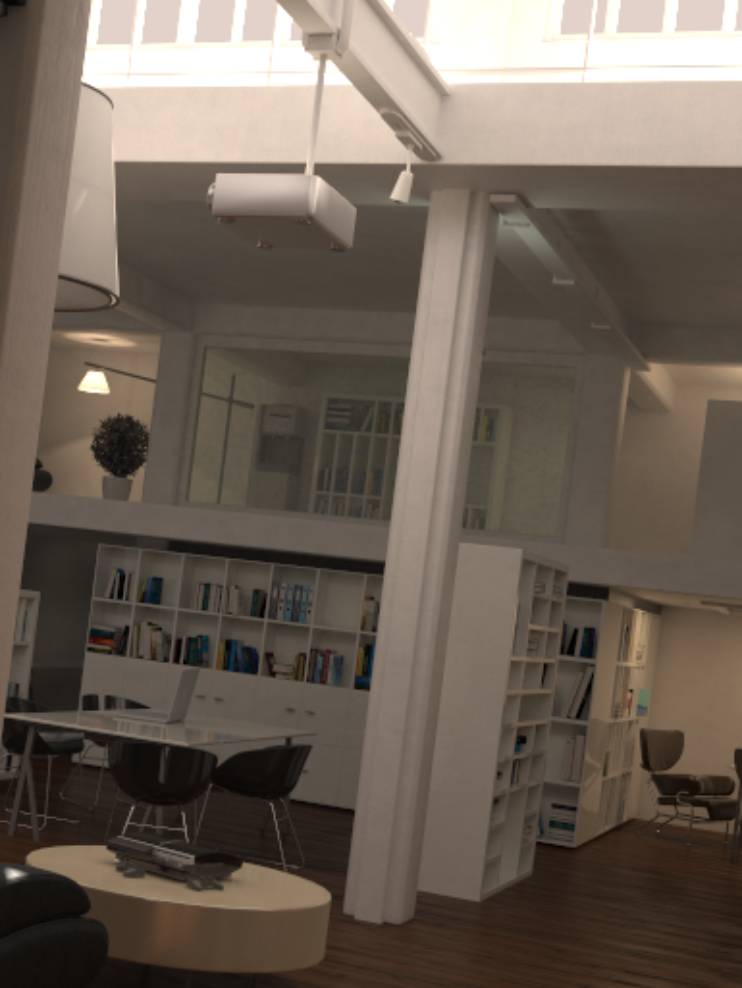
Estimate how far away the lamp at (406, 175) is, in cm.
1056.3
